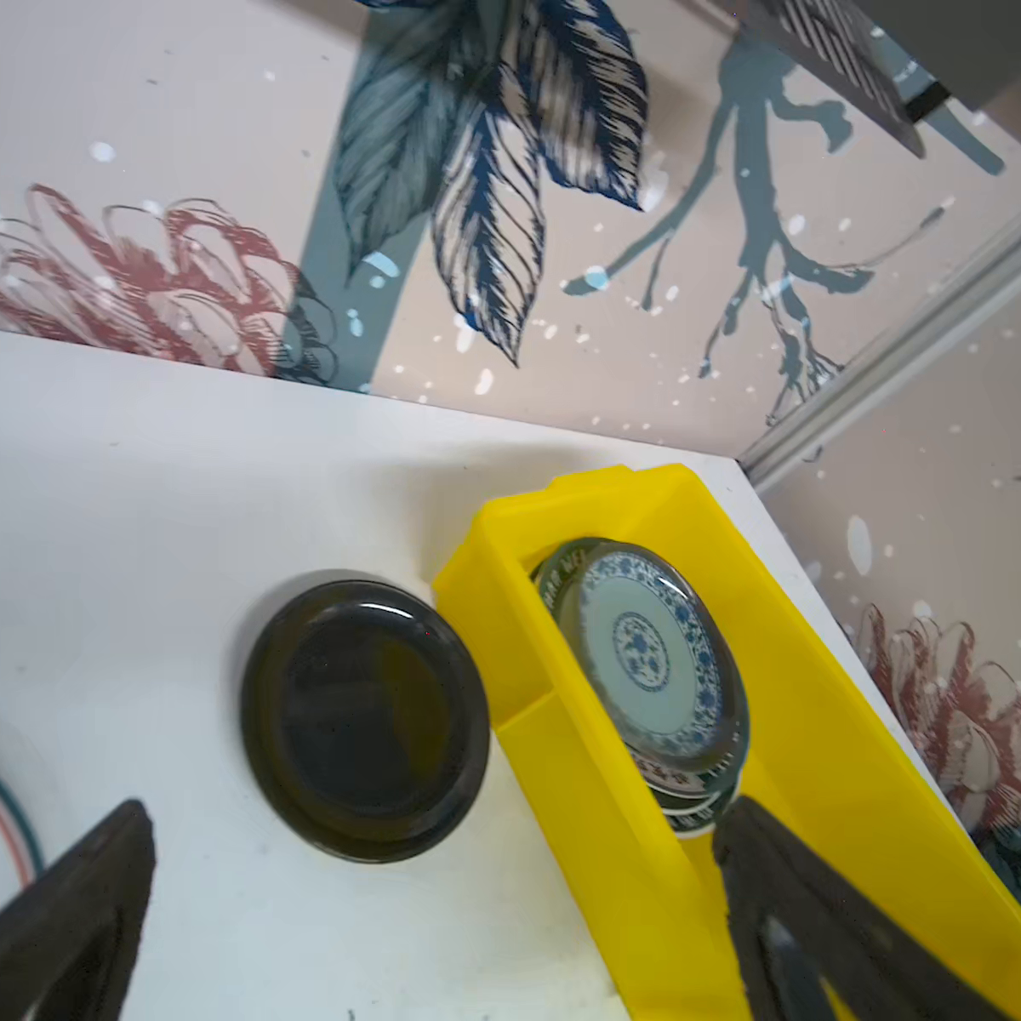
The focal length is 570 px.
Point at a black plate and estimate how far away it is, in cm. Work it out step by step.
Location: (367, 720)
Opposite edges: (240, 721), (489, 721)
Size in pixels = 489 - 240 = 249 px
Physical size ~ 14.9 cm
Distance = focal length * physical size / size in pixels = 570 * 14.9 / 249 = 34.1 cm
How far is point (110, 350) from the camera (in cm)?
41.1
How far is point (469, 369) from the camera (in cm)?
54.6
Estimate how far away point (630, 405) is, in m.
0.650
